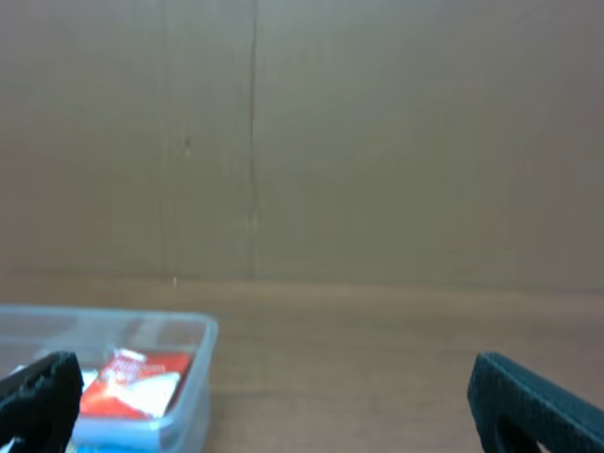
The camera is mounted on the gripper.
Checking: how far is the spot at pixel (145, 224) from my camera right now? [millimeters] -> 650
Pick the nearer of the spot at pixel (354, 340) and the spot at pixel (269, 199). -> spot at pixel (354, 340)
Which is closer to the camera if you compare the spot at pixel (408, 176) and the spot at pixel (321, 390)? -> spot at pixel (321, 390)
